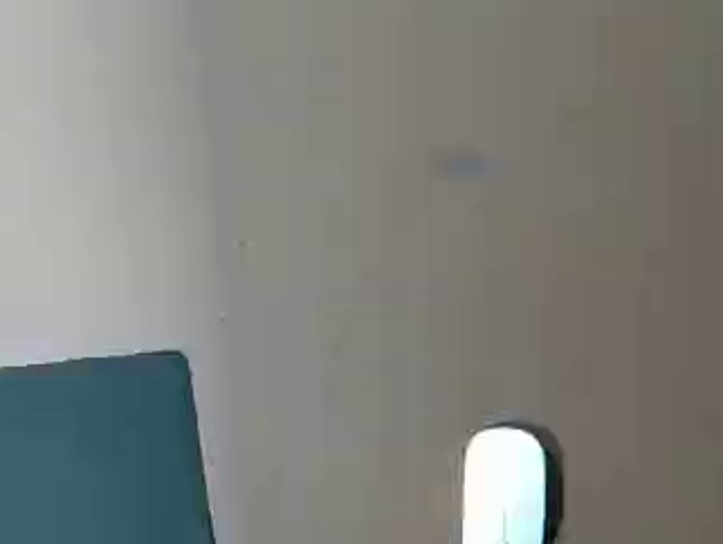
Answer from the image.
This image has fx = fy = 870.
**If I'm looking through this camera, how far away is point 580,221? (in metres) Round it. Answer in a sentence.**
The estimated depth of point 580,221 from the camera is 0.62 meters.

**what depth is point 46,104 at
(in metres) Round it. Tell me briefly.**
The camera sees point 46,104 at a depth of 0.64 meters.

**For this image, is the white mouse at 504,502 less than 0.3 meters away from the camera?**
Nope.

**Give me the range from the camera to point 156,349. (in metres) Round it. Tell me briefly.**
Along the camera's viewing axis, point 156,349 is 0.63 meters out.

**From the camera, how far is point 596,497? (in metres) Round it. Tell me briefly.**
The camera's distance to point 596,497 comes out to 0.61 meters.

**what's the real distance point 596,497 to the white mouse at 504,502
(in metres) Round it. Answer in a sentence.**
A string stretched from point 596,497 to the white mouse at 504,502 would measure 0.07 meters.

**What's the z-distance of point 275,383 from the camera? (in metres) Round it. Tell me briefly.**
The camera is separated from point 275,383 by 0.62 meters.

